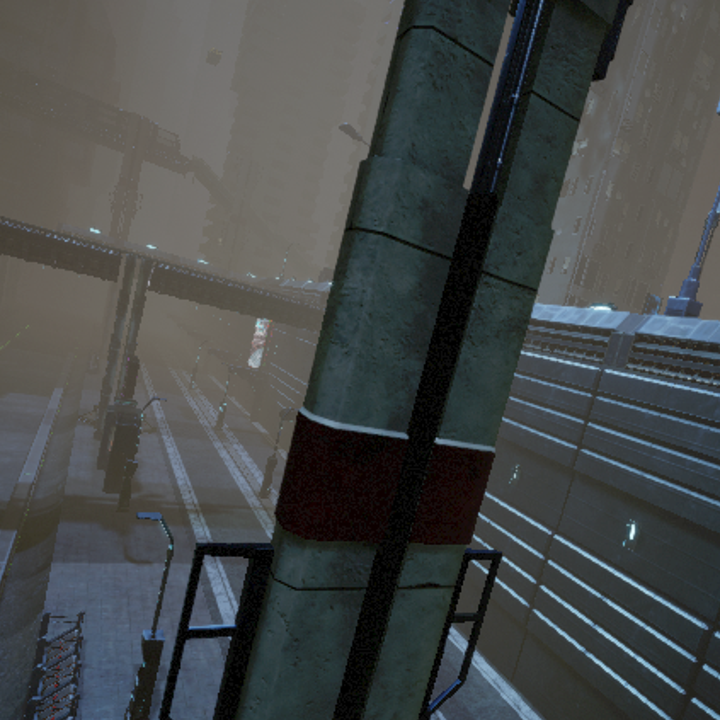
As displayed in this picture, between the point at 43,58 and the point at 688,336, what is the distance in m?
92.1

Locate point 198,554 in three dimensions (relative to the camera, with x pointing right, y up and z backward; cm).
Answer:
(-146, -181, -507)

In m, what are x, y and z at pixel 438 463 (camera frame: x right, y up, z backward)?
(0.83, -1.09, -5.51)

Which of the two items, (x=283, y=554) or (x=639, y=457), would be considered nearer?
(x=283, y=554)

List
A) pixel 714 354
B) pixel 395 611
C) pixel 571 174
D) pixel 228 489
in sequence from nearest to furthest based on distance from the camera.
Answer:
pixel 395 611
pixel 714 354
pixel 228 489
pixel 571 174

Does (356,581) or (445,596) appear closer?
(356,581)

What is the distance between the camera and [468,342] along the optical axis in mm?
5472

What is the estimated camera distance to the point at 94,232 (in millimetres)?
66752

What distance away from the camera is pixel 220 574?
22.5 m

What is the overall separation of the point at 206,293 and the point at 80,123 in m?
51.3

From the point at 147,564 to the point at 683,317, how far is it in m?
21.9

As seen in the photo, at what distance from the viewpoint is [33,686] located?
13.6 meters

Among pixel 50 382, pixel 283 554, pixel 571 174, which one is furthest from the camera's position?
pixel 50 382

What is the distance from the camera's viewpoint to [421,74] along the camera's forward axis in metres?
4.93

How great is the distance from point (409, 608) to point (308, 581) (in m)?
1.28

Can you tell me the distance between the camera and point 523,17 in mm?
5283

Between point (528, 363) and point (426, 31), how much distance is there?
690 inches

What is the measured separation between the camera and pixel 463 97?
512cm

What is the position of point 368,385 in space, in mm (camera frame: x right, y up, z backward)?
(102, -261, -5107)

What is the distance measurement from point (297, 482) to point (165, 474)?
30.7m

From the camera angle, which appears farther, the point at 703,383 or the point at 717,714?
the point at 703,383

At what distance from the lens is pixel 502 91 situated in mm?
5317

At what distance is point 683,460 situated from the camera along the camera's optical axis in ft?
47.0
